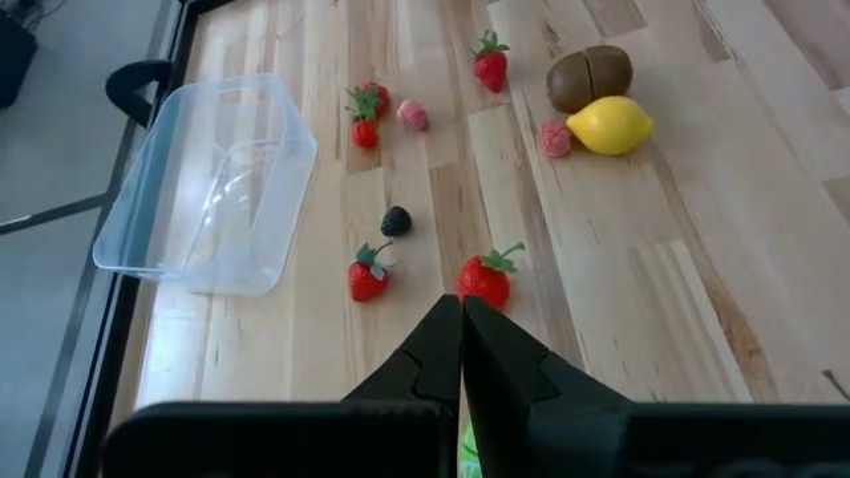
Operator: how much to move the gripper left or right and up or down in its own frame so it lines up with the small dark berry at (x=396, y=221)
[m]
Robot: Left 0.037 metres, down 0.047 metres
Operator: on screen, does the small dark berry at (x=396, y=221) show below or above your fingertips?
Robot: Above
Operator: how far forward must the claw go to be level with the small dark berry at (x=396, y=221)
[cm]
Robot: 23.8 centimetres
